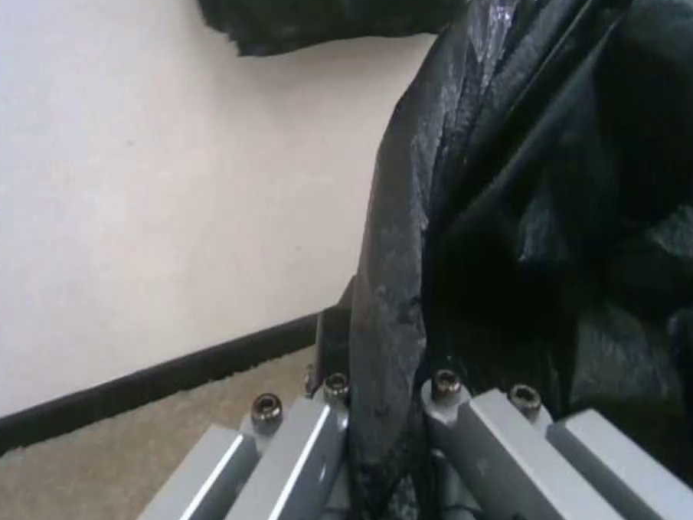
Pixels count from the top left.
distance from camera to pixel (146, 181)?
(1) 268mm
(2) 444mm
2
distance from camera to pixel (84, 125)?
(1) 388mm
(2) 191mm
1
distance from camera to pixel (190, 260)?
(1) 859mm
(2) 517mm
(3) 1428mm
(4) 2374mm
2
